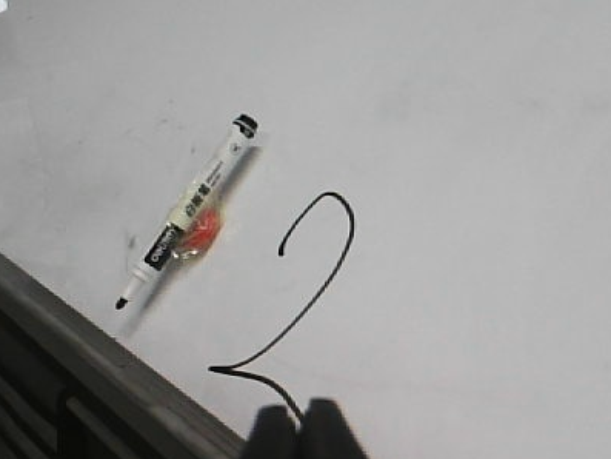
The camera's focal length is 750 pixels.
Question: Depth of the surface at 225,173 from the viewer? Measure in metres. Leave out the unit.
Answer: 0.449

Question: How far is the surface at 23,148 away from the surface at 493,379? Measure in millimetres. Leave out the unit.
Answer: 477

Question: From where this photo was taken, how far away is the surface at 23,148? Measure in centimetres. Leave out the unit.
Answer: 64.1

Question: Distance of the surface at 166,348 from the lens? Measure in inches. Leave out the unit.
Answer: 16.6

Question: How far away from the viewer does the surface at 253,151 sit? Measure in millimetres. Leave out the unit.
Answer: 469

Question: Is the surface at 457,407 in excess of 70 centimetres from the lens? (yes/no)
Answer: No

